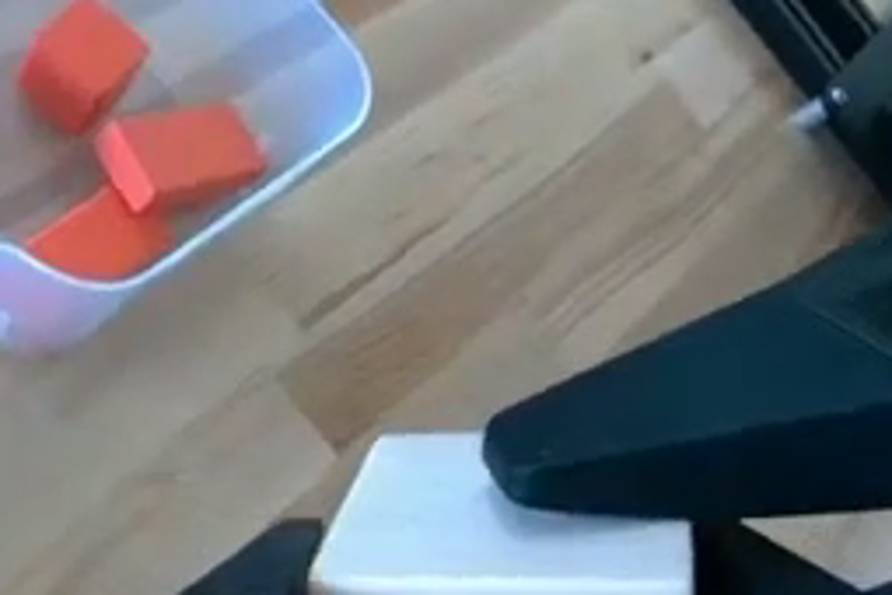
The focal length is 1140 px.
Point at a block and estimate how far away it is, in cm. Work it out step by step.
Location: (82, 57)
Edge pixels: (35, 109), (122, 22)
Size in the image = √((122 - 35)² + (109 - 22)²) = 123 px
True size ≈ 4.2 cm
Depth = focal length × true size / size in the image = 1140 × 4.2 / 123 = 38.9 cm
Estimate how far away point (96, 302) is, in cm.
32.5
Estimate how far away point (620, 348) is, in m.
0.499
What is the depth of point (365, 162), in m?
0.466
